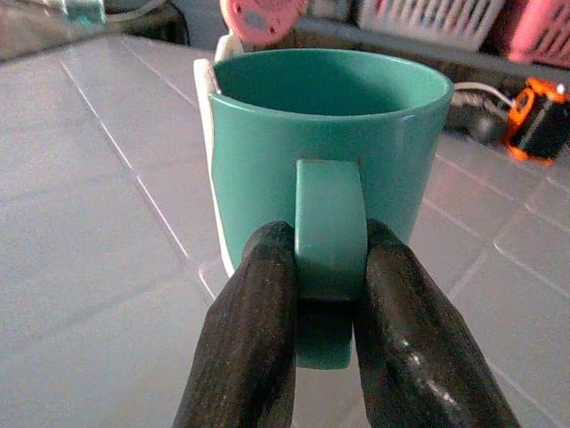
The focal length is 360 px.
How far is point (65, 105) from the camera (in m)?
0.36
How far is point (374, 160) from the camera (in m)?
0.10
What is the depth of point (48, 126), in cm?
31.6
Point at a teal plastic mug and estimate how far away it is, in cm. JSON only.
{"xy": [323, 135], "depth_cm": 8.9}
